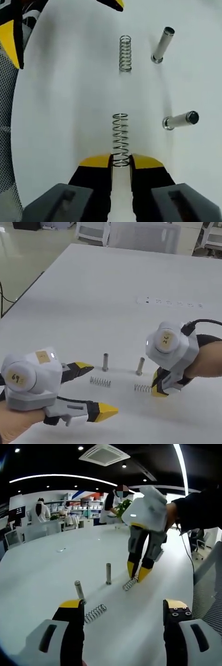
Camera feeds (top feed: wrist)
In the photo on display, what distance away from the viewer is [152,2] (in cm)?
21.0

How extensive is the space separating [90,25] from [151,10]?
136mm

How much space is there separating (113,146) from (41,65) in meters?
0.160

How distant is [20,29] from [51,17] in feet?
0.586

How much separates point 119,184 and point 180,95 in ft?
0.450

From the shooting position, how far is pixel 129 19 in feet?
0.638

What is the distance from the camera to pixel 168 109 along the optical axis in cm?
15.4

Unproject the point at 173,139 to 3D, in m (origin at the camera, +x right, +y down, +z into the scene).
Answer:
(0.076, 0.035, 0.145)

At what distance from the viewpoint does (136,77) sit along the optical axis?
6.53 inches

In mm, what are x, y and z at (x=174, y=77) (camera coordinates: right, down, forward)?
(89, -47, 165)

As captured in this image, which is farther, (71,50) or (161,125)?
(71,50)

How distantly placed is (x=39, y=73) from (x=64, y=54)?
1.93 inches

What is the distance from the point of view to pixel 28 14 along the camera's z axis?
0.427 m

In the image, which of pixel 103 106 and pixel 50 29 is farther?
pixel 50 29

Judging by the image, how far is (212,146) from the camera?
0.458ft

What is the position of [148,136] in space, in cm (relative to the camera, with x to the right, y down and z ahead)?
(4.4, 3.0, 14.8)

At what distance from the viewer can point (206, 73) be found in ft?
0.547

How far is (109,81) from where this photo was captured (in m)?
0.165

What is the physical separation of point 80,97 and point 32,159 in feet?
0.352

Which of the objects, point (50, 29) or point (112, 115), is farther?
point (50, 29)

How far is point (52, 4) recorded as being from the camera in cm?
22.2
